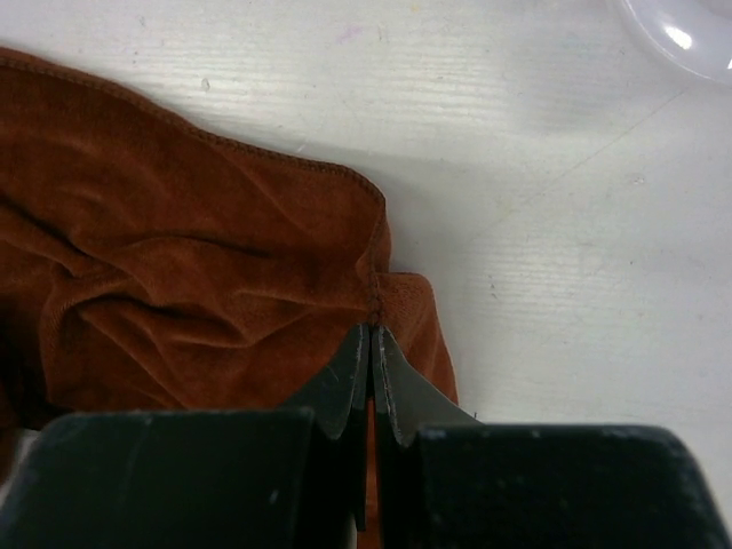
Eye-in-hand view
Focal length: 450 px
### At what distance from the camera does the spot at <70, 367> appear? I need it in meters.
0.277 meters.

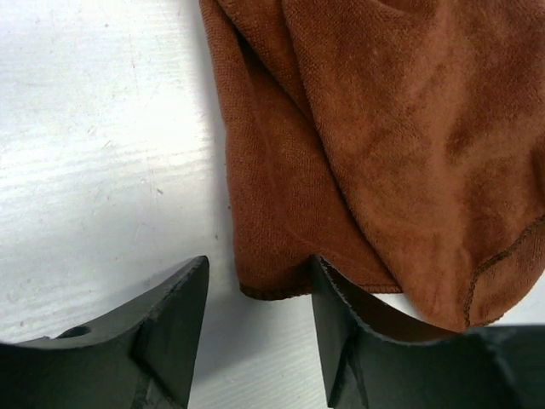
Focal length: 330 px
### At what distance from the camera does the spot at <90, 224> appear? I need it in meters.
0.135 meters.

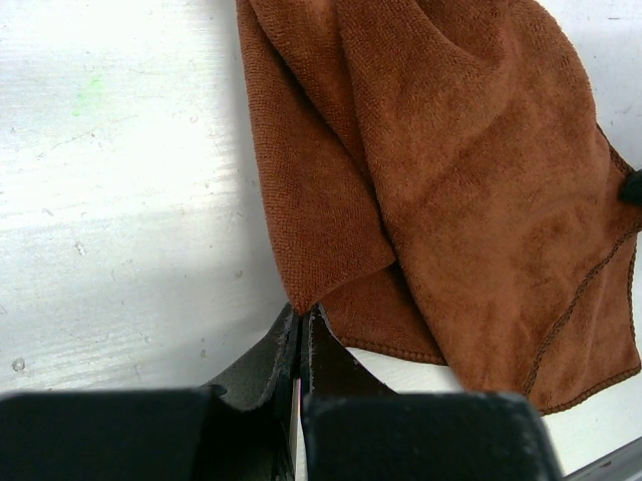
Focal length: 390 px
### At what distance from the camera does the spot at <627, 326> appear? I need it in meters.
0.247 meters.

